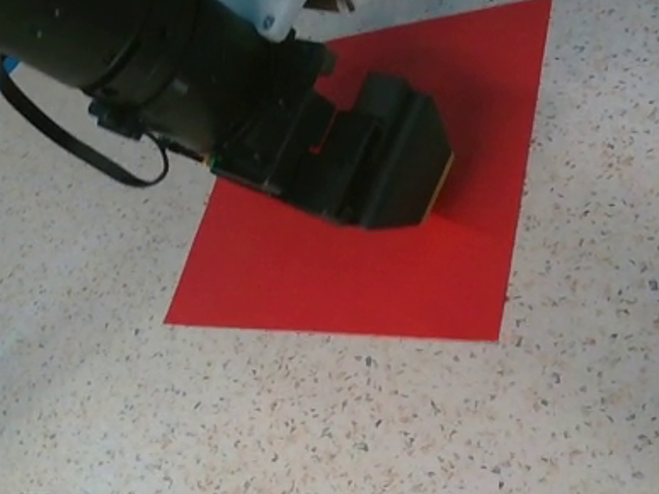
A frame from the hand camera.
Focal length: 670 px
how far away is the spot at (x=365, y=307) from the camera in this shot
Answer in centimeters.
Around 31.4cm.
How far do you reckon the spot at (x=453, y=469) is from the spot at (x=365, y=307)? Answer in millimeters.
Around 89mm.
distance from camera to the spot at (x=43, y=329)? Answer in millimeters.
Its depth is about 435mm.
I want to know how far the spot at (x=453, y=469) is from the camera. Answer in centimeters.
It's 25.4cm away.
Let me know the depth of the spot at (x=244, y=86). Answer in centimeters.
It's roughly 26.1cm from the lens.
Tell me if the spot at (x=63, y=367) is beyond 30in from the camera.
no
